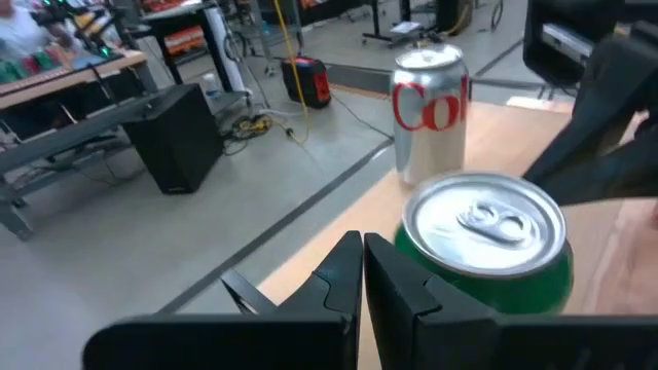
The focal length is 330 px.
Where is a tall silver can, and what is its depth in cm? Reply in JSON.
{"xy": [430, 75], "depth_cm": 26.3}
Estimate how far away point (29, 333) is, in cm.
154.6
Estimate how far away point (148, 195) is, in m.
2.32
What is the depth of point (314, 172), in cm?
220.4
